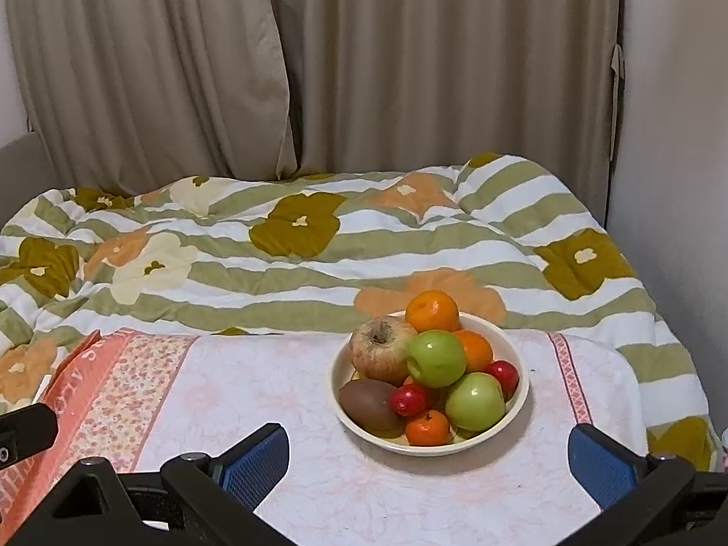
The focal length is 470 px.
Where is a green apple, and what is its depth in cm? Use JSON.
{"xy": [437, 358], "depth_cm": 40.3}
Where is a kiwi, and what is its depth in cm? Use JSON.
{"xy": [364, 401], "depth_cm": 41.7}
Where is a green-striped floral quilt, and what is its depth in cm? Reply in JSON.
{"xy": [323, 251], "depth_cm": 103.8}
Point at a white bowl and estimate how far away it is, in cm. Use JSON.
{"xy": [503, 347], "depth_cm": 49.0}
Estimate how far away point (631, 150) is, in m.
1.26
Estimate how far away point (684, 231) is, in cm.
102.7
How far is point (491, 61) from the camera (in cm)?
127.0
